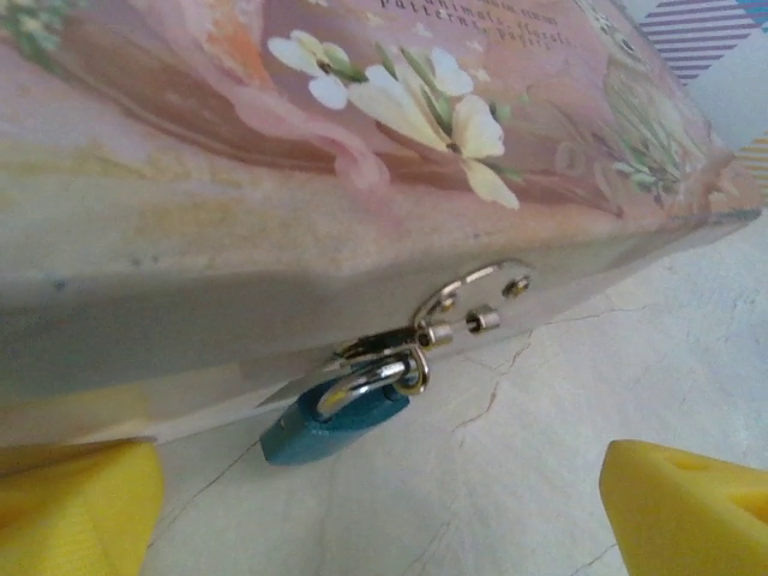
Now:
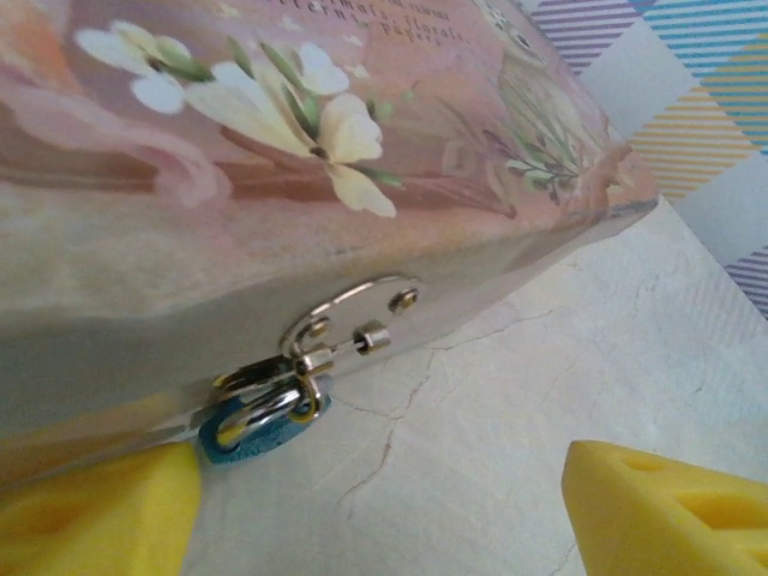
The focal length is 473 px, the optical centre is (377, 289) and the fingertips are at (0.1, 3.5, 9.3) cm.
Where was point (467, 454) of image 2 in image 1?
[561, 416]
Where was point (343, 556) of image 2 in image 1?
[455, 475]
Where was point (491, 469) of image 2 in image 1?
[582, 434]
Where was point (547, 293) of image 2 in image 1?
[642, 290]
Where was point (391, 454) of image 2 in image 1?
[496, 402]
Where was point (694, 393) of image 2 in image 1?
out of view
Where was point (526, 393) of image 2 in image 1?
[617, 375]
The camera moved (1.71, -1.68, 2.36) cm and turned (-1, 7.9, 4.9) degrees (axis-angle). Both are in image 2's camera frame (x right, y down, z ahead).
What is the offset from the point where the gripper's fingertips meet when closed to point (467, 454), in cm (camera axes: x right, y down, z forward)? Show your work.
Same point in image 1: (561, 416)
Lens distortion: small
Without the rotation = (561, 416) rotated by (1, -7.9, -4.9) degrees = (498, 389)
Shift in y = 389 − 454 = -65 px
Pixels from centre = 389 − 289 = 100 px
Depth = (focal length × move down − pixels from centre × move ahead) / shift = (473 × (-1.68) − 100 × 2.36) / (-65) = (-794.64 − 236) / (-65) = -1030.64 / (-65) = 15.9 cm
Right of the camera = (x − centre x) × depth / focal length = (467 − 377) × 15.9 / 473 = 3.0 cm
Down from the camera = (y − centre y) × depth / focal length = (454 − 289) × 15.9 / 473 = 5.5 cm
Offset = (right, down, depth) − fingertips = (3.0, 5.5, 15.9) − (0.1, 3.5, 9.3) = (2.9, 2.0, 6.6) cm
Would closing now pinch that exact spot? no
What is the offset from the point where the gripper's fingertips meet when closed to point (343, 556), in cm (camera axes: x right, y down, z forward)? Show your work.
Same point in image 1: (455, 475)
Lens distortion: small
Without the rotation = (455, 475) rotated by (1, -7.9, -4.9) degrees = (404, 458)
Shift in y = 458 − 556 = -98 px
Pixels from centre = 458 − 289 = 169 px
Depth = (focal length × move down − pixels from centre × move ahead) / shift = (473 × (-1.68) − 169 × 2.36) / (-98) = (-794.64 − 398.84) / (-98) = -1193.48 / (-98) = 12.2 cm
Right of the camera = (x − centre x) × depth / focal length = (343 − 377) × 12.2 / 473 = -0.9 cm
Down from the camera = (y − centre y) × depth / focal length = (556 − 289) × 12.2 / 473 = 6.9 cm
Offset = (right, down, depth) − fingertips = (-0.9, 6.9, 12.2) − (0.1, 3.5, 9.3) = (-1.0, 3.4, 2.9) cm
Would closing now pinch that exact spot? no
